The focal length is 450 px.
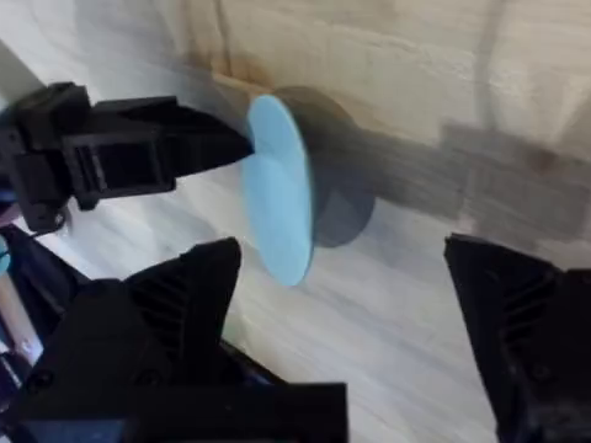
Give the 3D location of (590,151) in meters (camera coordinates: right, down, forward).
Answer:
(0.123, -0.029, 0.177)

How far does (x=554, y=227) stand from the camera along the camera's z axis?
0.201 m

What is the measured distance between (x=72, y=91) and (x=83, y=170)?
59 mm

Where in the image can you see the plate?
(278, 186)

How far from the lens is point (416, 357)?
30.4 centimetres

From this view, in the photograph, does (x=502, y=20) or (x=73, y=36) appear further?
(x=73, y=36)

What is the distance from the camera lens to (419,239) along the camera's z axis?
0.842 ft

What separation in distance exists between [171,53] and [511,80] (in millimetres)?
233

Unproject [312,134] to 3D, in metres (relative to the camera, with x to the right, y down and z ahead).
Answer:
(0.010, -0.053, 0.273)

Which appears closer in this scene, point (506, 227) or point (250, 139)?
point (506, 227)

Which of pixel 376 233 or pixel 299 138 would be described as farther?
pixel 376 233

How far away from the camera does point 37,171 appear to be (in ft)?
0.810

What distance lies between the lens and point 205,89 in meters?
0.318

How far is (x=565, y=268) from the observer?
206 mm

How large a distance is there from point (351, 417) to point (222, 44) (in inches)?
12.50

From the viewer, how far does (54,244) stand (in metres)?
0.696

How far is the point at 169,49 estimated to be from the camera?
0.323 meters

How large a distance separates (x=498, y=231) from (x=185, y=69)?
23.3cm
